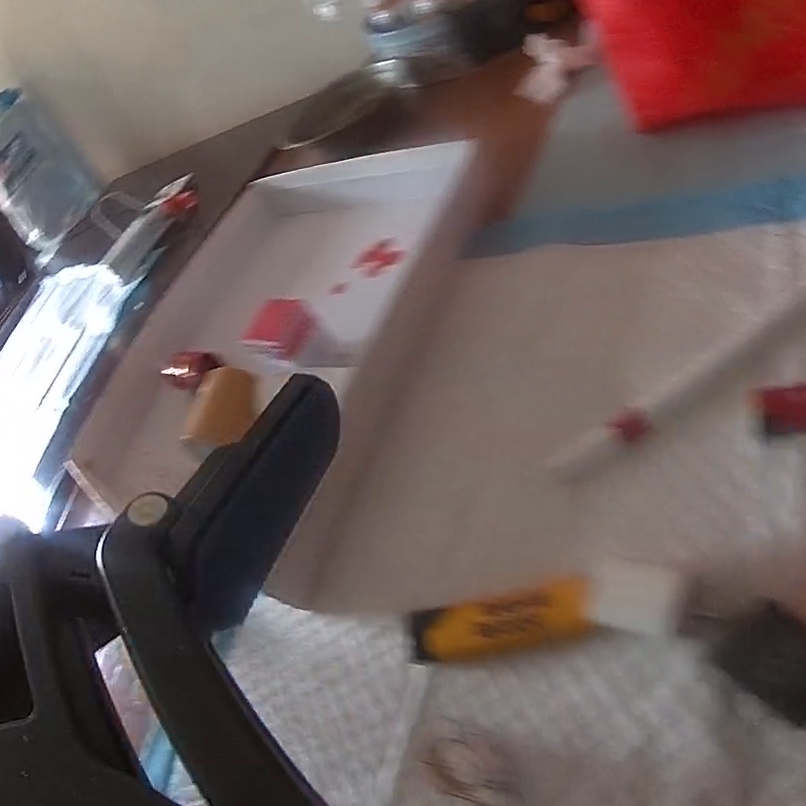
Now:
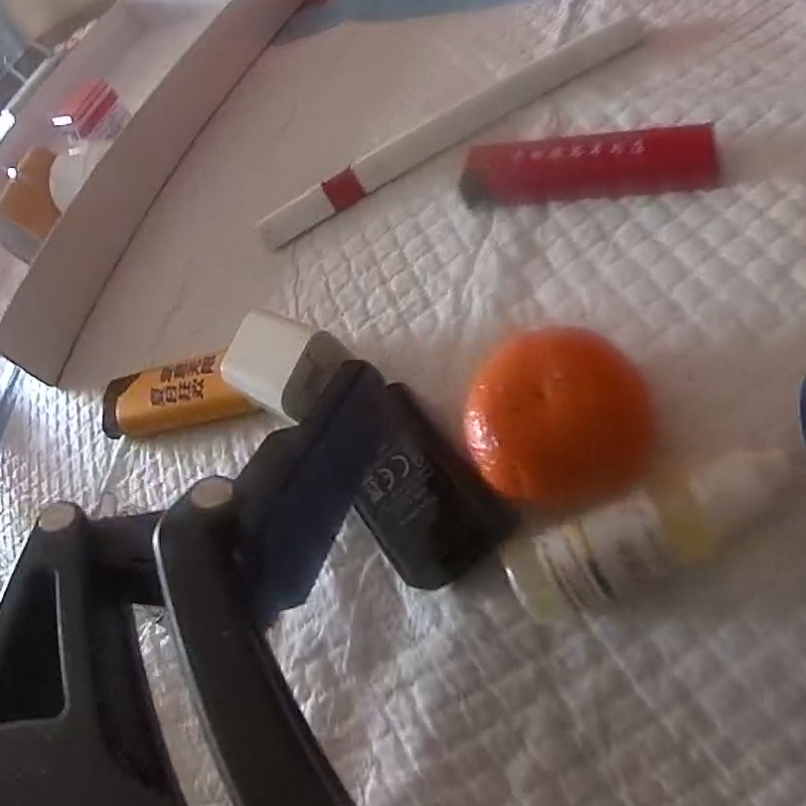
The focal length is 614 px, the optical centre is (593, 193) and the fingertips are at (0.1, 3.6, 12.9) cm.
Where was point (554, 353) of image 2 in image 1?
out of view
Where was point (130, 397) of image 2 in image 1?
[445, 629]
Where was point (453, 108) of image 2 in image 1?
[720, 350]
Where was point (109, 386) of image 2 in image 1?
[409, 618]
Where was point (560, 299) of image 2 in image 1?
out of view
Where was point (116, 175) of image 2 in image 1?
[357, 412]
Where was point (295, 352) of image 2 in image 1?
[665, 588]
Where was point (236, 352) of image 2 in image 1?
[601, 592]
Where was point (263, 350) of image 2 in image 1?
[630, 588]
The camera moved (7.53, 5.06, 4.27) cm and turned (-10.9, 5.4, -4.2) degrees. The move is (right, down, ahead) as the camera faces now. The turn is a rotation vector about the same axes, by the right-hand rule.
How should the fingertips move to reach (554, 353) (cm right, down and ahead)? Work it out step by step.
Match in image 1: out of view, so can't triangulate
Depth ≈ 12.0 cm
Right of the camera = (x − centre x) × depth ÷ focal length = (554 − 593) × 12.0 ÷ 614 = -0.8 cm
Down from the camera = (y − centre y) × depth ÷ focal length = (353 − 193) × 12.0 ÷ 614 = 3.1 cm
From the fingertips = (right, down, depth) − fingertips = (-0.8, 3.1, 12.0) − (0.1, 3.6, 12.9) = (-0.9, -0.5, -0.9) cm
Would the fingertips close on that exact spot? yes
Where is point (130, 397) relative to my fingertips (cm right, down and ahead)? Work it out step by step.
Match in image 1: (445, 629)
Lens distortion: too large to triangulate
Depth ≈ 15.6 cm
Right of the camera ≈ -15.8 cm
Down from the camera ≈ 7.0 cm
From the fingertips = (right, down, depth) − fingertips = (-15.8, 7.0, 15.6) − (0.1, 3.6, 12.9) = (-15.9, 3.4, 2.7) cm
Would the fingertips close on that exact spot? no
